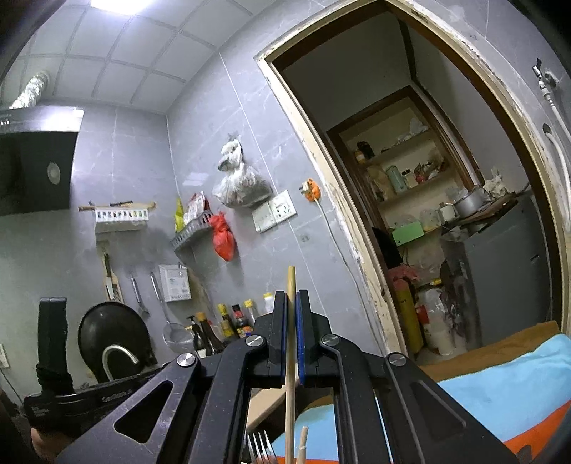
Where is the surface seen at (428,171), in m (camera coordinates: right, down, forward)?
(1.204, -0.594, 1.517)

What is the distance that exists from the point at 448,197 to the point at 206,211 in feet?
6.036

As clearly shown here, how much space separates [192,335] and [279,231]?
1.919 ft

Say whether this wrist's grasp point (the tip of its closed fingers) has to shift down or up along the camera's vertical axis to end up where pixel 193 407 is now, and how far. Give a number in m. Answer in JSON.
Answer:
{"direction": "down", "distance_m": 0.017}

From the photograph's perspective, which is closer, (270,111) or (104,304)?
(104,304)

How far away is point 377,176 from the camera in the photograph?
5.733ft

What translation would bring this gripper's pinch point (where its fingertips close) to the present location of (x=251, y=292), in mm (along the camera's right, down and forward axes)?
(-144, 170, 728)

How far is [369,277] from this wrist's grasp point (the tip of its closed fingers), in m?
0.552

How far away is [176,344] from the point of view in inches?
30.33

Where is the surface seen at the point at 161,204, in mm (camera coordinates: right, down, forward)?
(-655, -190, 1007)

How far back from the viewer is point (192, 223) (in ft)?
2.772

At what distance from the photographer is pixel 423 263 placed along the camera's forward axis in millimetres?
1596

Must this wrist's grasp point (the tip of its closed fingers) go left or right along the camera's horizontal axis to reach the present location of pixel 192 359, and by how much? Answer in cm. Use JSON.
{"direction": "left", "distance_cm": 3.5}

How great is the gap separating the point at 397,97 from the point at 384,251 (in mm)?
1389

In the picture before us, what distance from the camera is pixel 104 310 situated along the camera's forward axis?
0.551m

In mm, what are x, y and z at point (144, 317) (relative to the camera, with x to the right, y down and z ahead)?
(-586, 316, 724)

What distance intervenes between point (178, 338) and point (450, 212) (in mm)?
1956

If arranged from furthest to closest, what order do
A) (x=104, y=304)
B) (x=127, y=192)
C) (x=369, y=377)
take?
(x=127, y=192)
(x=104, y=304)
(x=369, y=377)

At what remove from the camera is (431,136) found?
4.763 feet

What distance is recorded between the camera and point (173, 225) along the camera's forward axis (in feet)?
3.368

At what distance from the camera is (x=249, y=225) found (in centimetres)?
83.1

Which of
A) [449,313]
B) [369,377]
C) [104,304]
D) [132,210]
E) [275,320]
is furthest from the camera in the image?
[449,313]

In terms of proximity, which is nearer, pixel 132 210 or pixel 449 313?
pixel 132 210

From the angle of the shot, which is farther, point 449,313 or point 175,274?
point 449,313

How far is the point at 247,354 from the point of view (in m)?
0.072

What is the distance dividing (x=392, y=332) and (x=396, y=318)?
5.0 cm

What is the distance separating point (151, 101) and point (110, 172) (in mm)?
626
